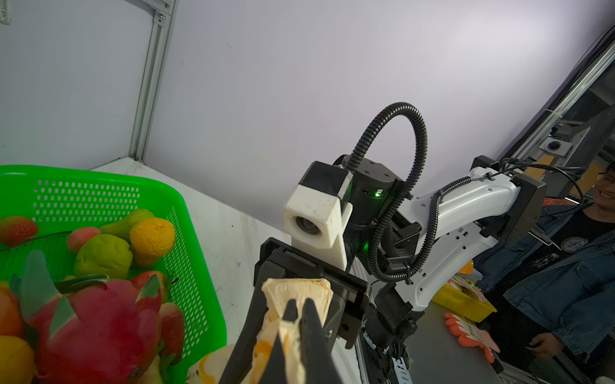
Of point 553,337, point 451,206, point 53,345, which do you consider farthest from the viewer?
point 553,337

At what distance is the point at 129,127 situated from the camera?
614mm

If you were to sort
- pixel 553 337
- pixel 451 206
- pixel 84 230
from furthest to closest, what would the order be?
pixel 553 337
pixel 84 230
pixel 451 206

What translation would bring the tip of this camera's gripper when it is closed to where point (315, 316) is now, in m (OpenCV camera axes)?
(0.006, -0.006, -0.013)

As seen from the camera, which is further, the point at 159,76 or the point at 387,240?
the point at 159,76

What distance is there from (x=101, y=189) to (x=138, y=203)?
6.1 centimetres

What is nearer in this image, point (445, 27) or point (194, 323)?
point (194, 323)

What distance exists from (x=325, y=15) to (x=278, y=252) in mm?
587

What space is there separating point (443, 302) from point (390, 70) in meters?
0.780

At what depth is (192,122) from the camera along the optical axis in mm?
644

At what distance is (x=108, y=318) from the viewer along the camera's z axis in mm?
208

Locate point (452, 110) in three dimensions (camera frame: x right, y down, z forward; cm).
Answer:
(43.0, -21.3, 62.0)

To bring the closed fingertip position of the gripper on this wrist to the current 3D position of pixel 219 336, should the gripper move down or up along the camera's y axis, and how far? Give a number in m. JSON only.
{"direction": "down", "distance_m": 0.125}

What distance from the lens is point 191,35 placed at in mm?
563

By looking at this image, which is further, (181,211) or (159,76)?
(159,76)

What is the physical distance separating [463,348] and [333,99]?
0.805 meters

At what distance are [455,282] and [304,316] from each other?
97.8cm

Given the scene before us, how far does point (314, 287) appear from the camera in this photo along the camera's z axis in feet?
0.402

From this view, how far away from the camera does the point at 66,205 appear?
14.45 inches

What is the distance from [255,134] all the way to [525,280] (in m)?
1.190

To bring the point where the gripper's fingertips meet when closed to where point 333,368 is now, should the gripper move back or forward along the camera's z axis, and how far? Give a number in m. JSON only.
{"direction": "back", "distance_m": 0.034}

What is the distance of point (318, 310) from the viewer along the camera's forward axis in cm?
11.6

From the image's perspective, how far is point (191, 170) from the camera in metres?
0.700

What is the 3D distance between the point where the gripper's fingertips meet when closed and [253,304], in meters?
0.075

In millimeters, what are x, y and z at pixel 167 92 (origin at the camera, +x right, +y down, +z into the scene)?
(-382, -258, 615)

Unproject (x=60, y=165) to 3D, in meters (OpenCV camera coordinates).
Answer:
(-0.518, -0.048, 0.462)

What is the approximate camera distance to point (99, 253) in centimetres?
31.1
